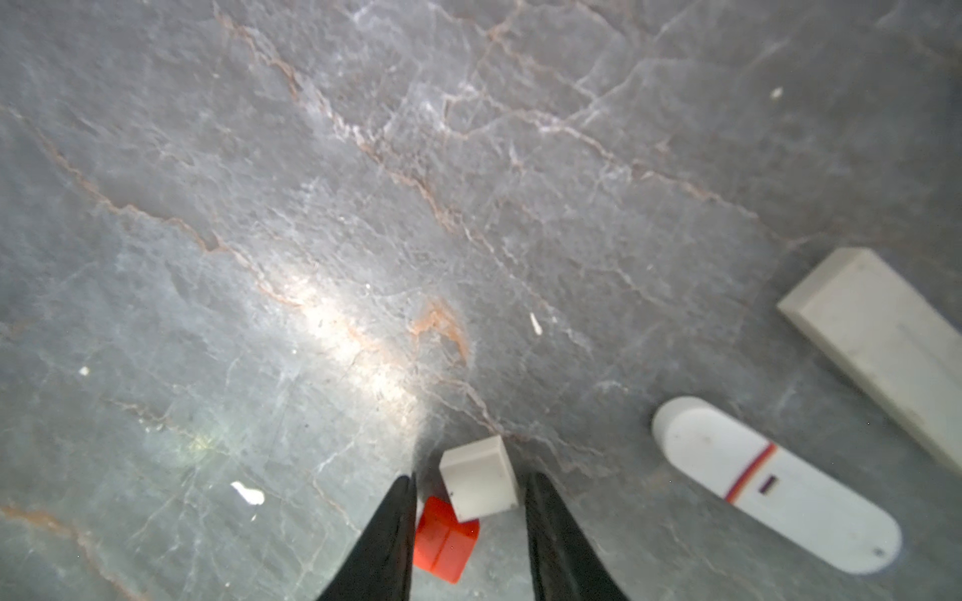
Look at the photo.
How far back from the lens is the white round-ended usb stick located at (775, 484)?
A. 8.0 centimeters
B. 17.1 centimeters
A
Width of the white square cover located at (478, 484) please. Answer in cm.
1.9 centimeters
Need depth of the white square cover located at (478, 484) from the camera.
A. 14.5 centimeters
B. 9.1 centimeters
B
